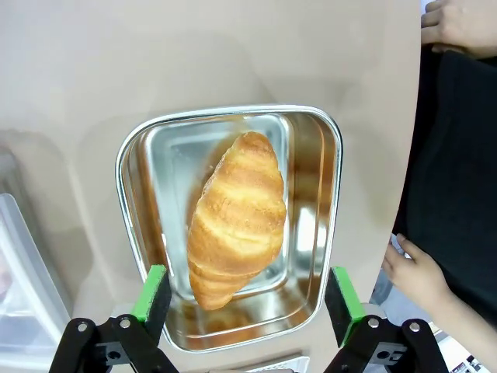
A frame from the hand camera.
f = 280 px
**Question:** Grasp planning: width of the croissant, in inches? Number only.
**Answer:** 2.4

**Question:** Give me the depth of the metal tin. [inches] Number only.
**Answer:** 7.9

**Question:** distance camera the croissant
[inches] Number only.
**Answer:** 6.8

